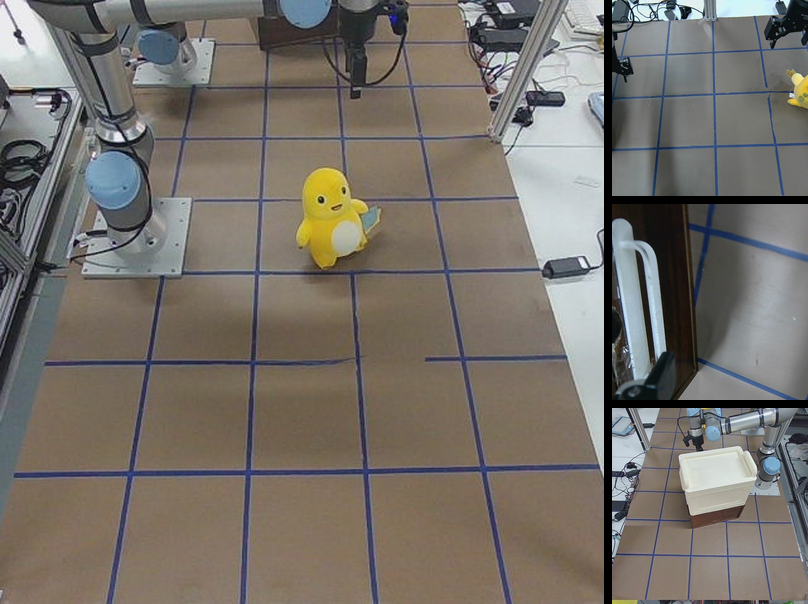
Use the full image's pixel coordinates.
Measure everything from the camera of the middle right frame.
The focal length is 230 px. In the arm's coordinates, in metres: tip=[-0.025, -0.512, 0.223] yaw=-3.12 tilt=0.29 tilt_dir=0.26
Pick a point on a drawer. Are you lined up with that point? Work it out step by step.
Drawer: at (671, 240)
Going straight down, the gripper lands at: (776, 287)
Offset right in the picture ≈ -0.142 m
Offset up in the picture ≈ 0.073 m
Picture right, in the arm's axes = (cos(yaw), sin(yaw)) = (cos(-3.12), sin(-3.12)) = (-1.000, -0.022)
Picture up, in the arm's axes = (-sin(yaw), cos(yaw)) = (0.022, -1.000)
Move = offset right * picture right + offset up * picture up = -0.142 * (-1.000, -0.022) + 0.073 * (0.022, -1.000) = (0.144, -0.070) m
Goal = tip + move = (-0.025, -0.512) + (0.144, -0.070) = (0.119, -0.582) m
Distance to move = sqrt(0.144^2 + (-0.070)^2) = 0.160 m
Lined up (within 0.02 m)? 0.160 >= 0.02, so no
